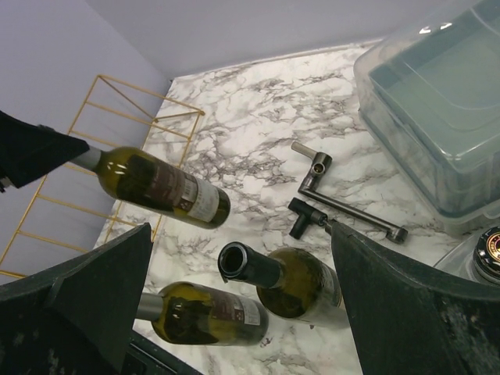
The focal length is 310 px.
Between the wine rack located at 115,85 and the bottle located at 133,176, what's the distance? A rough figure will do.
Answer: roughly 25 inches
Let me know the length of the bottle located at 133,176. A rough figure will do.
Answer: Somewhere around 9 inches.
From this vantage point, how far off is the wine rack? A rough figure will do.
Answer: Somewhere near 35 inches.
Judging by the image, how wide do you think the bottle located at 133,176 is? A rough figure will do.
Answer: Approximately 3 inches.
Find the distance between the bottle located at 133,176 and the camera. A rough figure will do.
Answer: I'd estimate 15 inches.
